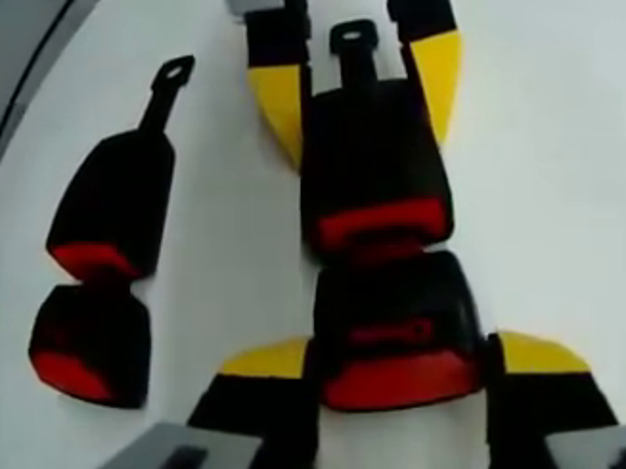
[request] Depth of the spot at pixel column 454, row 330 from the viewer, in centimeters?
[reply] It's roughly 10.5 centimeters from the lens.
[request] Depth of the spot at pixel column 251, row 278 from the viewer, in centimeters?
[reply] It's roughly 15.9 centimeters from the lens.
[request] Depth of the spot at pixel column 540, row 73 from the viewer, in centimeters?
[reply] It's roughly 17.2 centimeters from the lens.
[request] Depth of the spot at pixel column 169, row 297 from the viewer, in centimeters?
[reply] It's roughly 16.3 centimeters from the lens.
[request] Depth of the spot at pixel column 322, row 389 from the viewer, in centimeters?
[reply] It's roughly 10.9 centimeters from the lens.
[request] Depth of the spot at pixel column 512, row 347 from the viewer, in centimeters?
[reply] It's roughly 9.4 centimeters from the lens.
